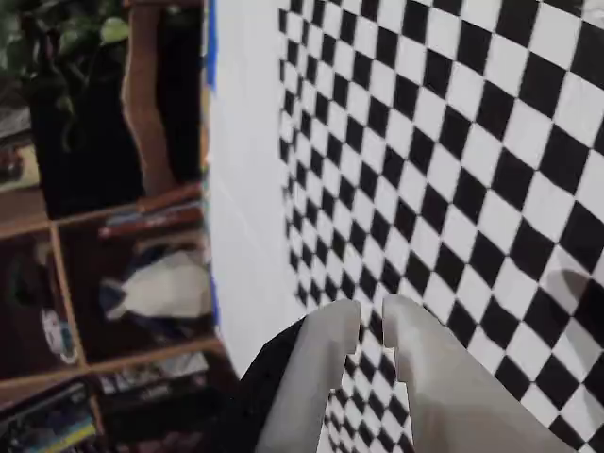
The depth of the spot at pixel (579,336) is 17.2 centimeters.
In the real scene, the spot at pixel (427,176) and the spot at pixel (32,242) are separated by 139.8 centimeters, point to point.
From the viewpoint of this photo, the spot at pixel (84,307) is 131.8 centimeters away.
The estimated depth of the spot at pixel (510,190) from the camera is 19.4 centimeters.
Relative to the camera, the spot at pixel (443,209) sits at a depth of 23.8 centimeters.
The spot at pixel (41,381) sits 115.7 centimeters from the camera.
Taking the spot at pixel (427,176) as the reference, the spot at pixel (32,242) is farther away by 102.5 centimeters.
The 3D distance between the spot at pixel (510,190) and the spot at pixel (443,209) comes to 4.8 centimeters.
